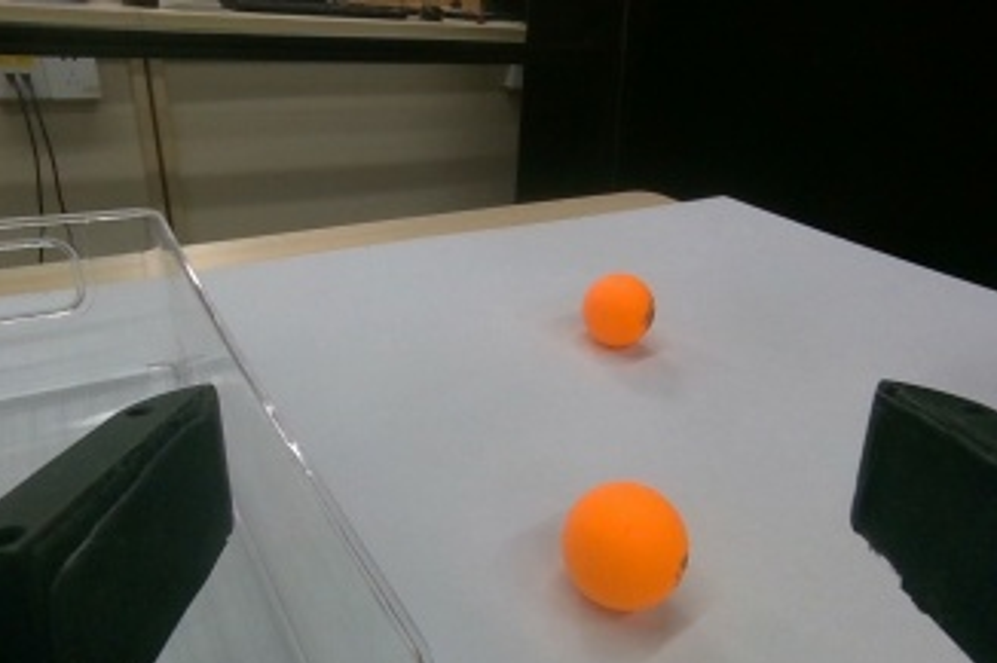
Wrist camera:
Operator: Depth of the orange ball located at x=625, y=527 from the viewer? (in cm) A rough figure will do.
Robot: Close to 20 centimeters.
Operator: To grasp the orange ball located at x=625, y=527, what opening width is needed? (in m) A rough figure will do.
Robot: About 0.04 meters across.
